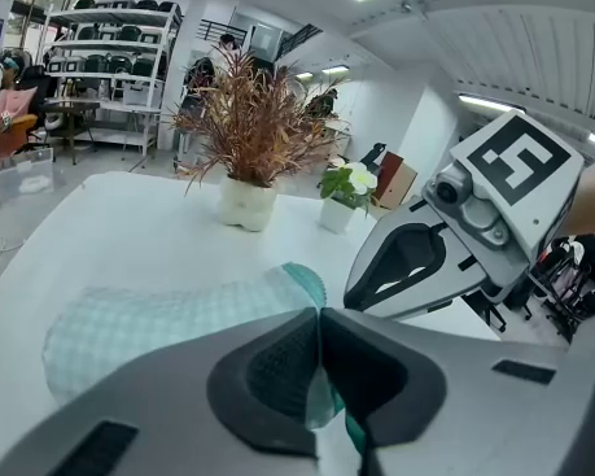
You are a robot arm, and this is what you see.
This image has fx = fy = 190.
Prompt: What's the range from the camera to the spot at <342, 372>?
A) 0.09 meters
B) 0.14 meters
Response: A)

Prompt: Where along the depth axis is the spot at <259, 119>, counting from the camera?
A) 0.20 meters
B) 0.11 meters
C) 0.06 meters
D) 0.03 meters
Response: A)

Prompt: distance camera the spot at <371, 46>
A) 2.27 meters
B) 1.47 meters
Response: A)

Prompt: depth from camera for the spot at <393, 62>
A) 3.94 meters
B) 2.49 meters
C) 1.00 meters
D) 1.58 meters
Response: B)

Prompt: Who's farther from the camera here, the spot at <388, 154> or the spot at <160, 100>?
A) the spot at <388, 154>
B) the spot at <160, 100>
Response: A)

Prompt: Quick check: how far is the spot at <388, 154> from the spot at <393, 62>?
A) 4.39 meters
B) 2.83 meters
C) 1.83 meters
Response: C)

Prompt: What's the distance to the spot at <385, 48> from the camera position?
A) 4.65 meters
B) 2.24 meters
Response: B)

